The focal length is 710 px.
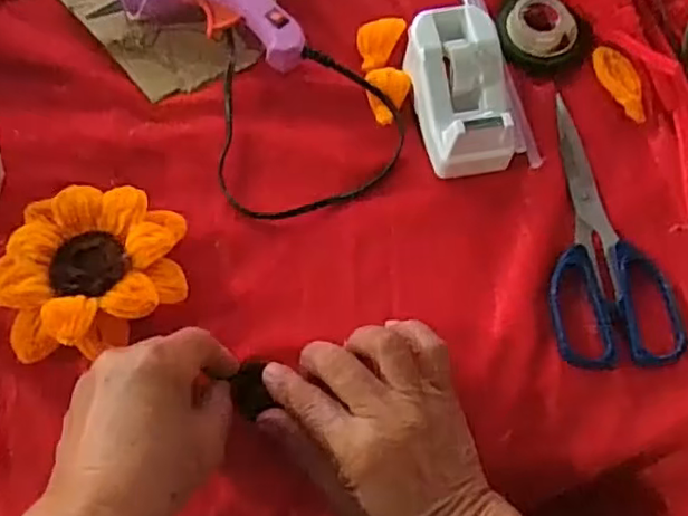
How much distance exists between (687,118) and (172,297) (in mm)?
338

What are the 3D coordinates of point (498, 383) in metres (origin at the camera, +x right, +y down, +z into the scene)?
(0.087, 0.071, 0.407)

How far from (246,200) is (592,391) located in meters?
0.231

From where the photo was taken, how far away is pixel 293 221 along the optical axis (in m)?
0.437

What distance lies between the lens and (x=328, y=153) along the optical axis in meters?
0.454

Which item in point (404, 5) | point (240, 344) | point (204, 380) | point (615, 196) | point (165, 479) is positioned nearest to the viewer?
point (165, 479)

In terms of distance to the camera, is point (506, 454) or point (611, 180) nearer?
point (506, 454)

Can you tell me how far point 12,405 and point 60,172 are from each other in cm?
14.6

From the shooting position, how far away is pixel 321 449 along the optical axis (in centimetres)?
35.9

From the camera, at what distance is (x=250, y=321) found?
1.352 ft

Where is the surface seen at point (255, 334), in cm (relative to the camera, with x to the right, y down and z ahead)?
(-5.1, 4.4, 41.0)

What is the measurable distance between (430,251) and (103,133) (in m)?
0.222

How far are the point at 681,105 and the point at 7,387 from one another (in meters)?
0.442

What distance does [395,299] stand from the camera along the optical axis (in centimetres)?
42.2

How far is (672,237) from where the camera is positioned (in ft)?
1.450

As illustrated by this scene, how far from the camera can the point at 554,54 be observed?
47.8cm

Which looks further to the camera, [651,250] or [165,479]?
[651,250]

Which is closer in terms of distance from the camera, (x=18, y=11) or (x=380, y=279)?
(x=380, y=279)

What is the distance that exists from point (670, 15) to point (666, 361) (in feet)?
0.798

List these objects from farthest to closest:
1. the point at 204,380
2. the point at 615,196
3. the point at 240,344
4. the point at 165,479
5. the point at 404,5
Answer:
the point at 404,5 → the point at 615,196 → the point at 240,344 → the point at 204,380 → the point at 165,479

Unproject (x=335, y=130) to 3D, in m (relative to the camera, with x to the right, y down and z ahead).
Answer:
(-0.006, -0.082, 0.459)

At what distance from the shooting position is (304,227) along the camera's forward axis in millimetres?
436

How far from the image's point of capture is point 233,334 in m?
0.408
